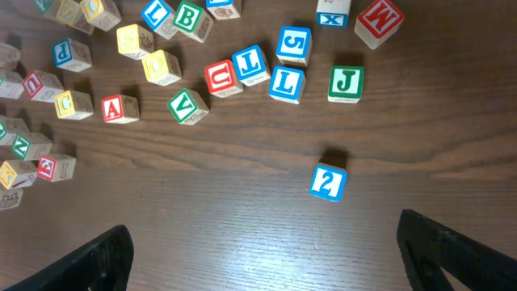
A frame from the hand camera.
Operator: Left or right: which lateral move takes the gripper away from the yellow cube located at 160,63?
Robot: Right
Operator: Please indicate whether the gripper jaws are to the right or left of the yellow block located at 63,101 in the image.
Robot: Right
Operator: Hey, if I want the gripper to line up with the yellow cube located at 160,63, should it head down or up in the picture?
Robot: Up
